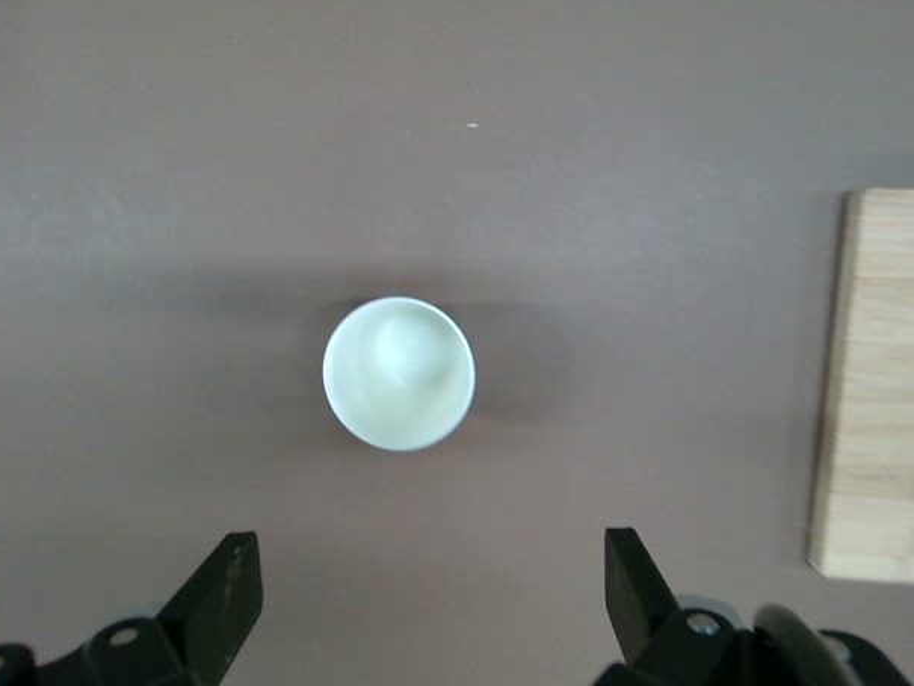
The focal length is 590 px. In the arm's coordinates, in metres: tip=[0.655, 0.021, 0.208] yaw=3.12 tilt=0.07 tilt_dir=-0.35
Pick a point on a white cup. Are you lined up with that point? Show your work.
White cup: at (398, 361)
Spot straight below the gripper: (461, 424)
Gap right in the picture ≈ -0.045 m
Gap up in the picture ≈ 0.018 m
Picture right, in the arm's axes = (cos(yaw), sin(yaw)) = (cos(3.12), sin(3.12)) = (-1.000, 0.022)
Picture up, in the arm's axes = (-sin(yaw), cos(yaw)) = (-0.022, -1.000)
Move = gap right × picture right + gap up × picture up = -0.045 × (-1.000, 0.022) + 0.018 × (-0.022, -1.000) = (0.045, -0.019) m
New position = tip + move = (0.655, 0.021) + (0.045, -0.019) = (0.700, 0.002) m
Length of the move = √(0.045² + (-0.019)²) = 0.049 m
Lined up (within 0.02 m)? 0.049 ≥ 0.02, so no
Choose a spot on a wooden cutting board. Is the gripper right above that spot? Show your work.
Wooden cutting board: at (878, 531)
Spot straight below the gripper: (461, 424)
Gap right in the picture ≈ 0.247 m
Gap up in the picture ≈ -0.086 m
Picture right, in the arm's axes = (cos(yaw), sin(yaw)) = (cos(3.12), sin(3.12)) = (-1.000, 0.022)
Picture up, in the arm's axes = (-sin(yaw), cos(yaw)) = (-0.022, -1.000)
Move = gap right × picture right + gap up × picture up = 0.247 × (-1.000, 0.022) + (-0.086) × (-0.022, -1.000) = (-0.245, 0.091) m
New position = tip + move = (0.655, 0.021) + (-0.245, 0.091) = (0.410, 0.112) m
Length of the move = √((-0.245)² + 0.091²) = 0.261 m
Lined up (within 0.02 m)? 0.261 ≥ 0.02, so no
